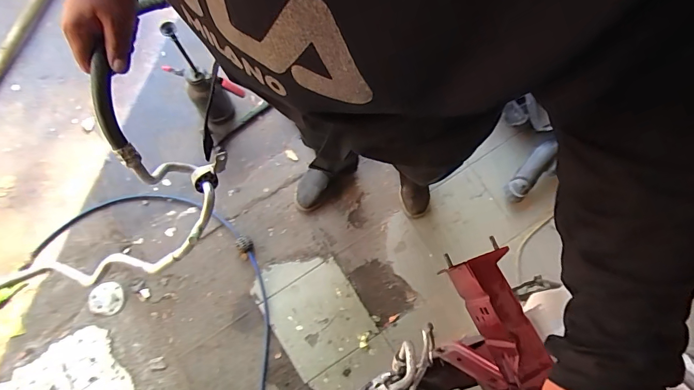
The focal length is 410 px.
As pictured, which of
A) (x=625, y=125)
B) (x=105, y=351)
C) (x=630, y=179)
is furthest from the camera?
(x=105, y=351)

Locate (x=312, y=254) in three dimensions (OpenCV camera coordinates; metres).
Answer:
(-0.123, 0.209, 1.439)

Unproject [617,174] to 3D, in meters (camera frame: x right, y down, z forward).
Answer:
(0.213, -0.017, 0.322)

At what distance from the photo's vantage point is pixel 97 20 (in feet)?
1.624

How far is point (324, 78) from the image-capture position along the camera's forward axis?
0.272 meters

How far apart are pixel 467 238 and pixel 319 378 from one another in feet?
2.280

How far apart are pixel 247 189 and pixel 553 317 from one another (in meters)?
1.075

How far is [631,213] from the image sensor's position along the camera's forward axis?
322 mm

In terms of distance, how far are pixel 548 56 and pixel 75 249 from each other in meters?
1.564

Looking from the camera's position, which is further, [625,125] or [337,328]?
[337,328]

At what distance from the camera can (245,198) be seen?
1462mm

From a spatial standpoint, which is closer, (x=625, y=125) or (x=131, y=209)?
(x=625, y=125)

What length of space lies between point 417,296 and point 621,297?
110.2 cm

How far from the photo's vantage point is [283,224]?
1459 millimetres

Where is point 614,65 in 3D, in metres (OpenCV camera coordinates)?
(0.152, -0.074, 0.232)

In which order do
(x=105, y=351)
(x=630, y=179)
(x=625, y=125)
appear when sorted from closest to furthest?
(x=625, y=125) → (x=630, y=179) → (x=105, y=351)

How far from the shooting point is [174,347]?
1377mm

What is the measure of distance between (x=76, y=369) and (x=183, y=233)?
54.1 centimetres

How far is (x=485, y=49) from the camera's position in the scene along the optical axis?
290 millimetres

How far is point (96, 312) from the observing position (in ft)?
4.563

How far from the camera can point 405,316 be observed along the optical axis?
4.581ft

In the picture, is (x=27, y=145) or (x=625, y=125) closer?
(x=625, y=125)

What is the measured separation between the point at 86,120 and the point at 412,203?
1237mm
